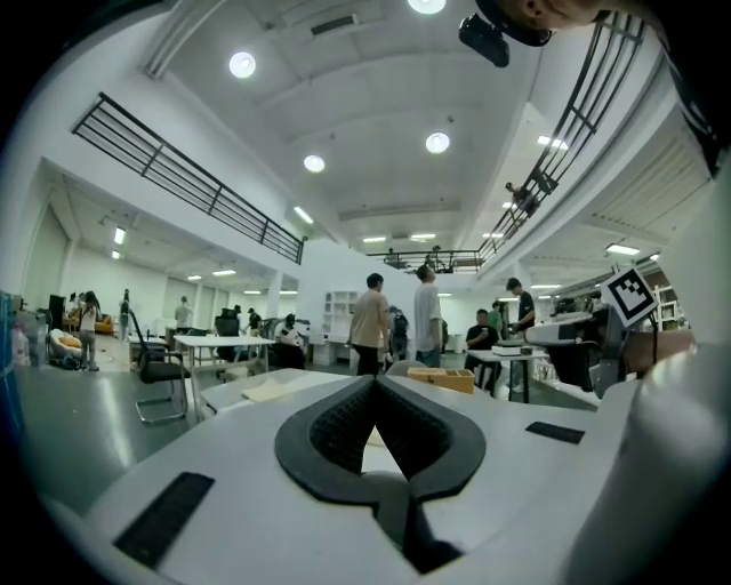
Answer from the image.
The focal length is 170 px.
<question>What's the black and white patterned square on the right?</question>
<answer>It looks like a fiducial marker tag.</answer>
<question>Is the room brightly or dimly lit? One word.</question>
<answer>Brightly</answer>
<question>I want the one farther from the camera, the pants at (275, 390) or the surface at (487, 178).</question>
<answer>the surface at (487, 178)</answer>
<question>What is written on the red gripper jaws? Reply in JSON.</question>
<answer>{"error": "The gripper jaws are black, not red, and no writing is visible on them."}</answer>
